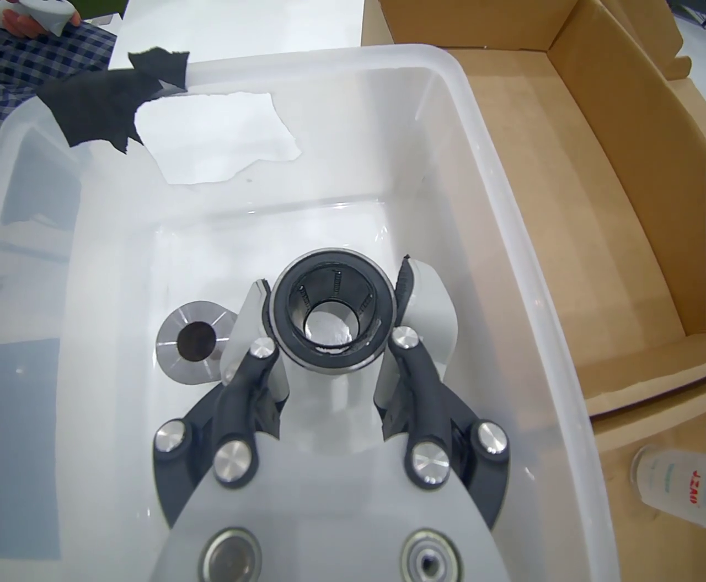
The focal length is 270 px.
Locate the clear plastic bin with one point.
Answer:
(480, 165)

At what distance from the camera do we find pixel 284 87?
0.11 meters

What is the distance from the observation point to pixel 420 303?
9.9 cm

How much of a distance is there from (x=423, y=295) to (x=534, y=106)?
0.26 meters

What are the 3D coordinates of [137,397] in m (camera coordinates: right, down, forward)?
(-0.126, 0.072, 0.157)

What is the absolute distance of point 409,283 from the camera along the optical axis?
0.349ft

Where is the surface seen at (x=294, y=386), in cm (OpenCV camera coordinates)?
(-3.1, 6.6, 16.3)

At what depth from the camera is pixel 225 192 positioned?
6.72 inches

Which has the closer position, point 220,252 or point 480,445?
point 480,445

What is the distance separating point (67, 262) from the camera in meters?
0.14

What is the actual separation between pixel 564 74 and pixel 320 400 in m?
0.38

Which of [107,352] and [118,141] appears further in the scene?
[107,352]

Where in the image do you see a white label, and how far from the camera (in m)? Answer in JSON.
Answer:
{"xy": [215, 138], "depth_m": 0.132}

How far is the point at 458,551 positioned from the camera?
4.4 cm

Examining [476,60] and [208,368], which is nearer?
[208,368]

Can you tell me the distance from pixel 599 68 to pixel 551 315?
0.30 meters

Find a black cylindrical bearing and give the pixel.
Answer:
(333, 319)

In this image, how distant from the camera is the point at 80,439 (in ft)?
0.48

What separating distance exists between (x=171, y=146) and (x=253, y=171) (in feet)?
0.14

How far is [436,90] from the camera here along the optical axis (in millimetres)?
114
